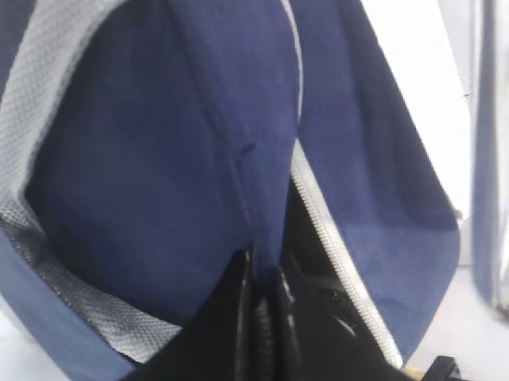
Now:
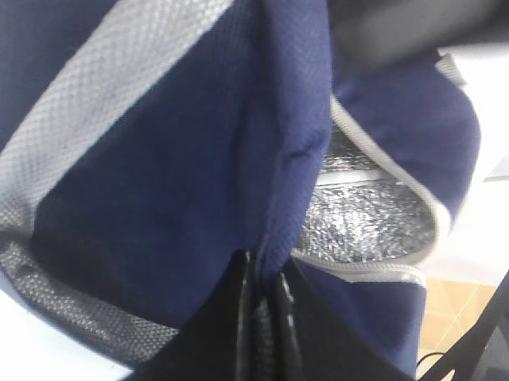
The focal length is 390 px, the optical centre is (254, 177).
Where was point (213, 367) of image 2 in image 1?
on the gripper
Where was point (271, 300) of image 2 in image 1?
on the gripper
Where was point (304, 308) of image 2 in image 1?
on the gripper
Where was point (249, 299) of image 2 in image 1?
on the gripper
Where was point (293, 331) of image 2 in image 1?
on the gripper
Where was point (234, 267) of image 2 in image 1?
on the gripper
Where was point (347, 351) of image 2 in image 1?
on the gripper
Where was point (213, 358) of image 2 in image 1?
on the gripper
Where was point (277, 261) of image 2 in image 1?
on the gripper
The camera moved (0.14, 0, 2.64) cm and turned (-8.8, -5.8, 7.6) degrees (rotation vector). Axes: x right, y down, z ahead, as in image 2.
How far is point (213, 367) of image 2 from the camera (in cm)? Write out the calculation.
In image 1: it moves with the camera, so can't triangulate
Estimated depth ≈ 6.3 cm
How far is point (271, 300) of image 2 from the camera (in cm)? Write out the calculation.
In image 1: it moves with the camera, so can't triangulate
Estimated depth ≈ 9.8 cm
